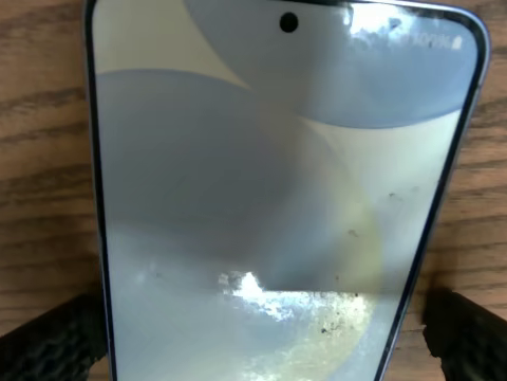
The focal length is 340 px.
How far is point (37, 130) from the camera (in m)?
0.078
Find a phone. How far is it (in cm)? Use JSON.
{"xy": [282, 109], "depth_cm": 6.6}
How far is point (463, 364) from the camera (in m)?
0.079
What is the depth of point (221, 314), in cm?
8.6
